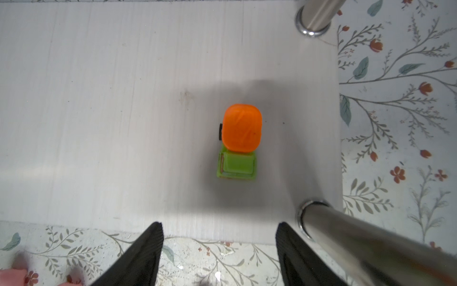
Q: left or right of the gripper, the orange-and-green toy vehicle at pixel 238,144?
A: right
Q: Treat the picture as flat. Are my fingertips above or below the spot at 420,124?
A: below
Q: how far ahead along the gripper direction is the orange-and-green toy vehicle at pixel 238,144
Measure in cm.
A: around 2.8 cm
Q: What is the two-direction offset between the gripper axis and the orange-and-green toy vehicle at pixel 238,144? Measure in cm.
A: 1.3 cm right, 3.9 cm up
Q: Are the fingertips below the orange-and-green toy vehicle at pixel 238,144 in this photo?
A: yes
